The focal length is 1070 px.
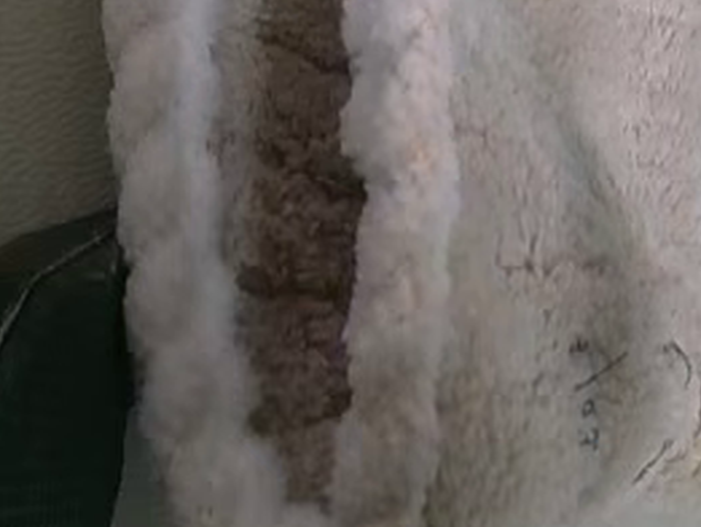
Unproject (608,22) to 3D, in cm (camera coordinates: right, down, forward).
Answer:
(3.3, -3.1, 13.3)

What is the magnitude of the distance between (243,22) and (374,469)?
0.04 meters

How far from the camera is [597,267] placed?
0.12 meters

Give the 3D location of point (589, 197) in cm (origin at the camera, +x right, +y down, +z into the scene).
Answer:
(2.7, -0.7, 11.8)

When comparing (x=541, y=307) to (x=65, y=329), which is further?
(x=541, y=307)

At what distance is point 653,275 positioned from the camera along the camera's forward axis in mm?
132

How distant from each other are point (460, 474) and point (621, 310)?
0.04 meters

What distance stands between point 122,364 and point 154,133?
0.02 metres

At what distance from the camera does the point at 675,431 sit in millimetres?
136

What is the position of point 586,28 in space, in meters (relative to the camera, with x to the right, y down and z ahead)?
(0.029, -0.029, 0.129)

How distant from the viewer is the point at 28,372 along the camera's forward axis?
0.231 ft

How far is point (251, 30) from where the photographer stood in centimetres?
9.2

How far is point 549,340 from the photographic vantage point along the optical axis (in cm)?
10.4

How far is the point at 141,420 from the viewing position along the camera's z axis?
0.08 meters

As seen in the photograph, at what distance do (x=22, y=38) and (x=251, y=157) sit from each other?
0.02 metres

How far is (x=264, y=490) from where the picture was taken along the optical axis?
79 mm

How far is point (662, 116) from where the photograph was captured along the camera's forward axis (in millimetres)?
142
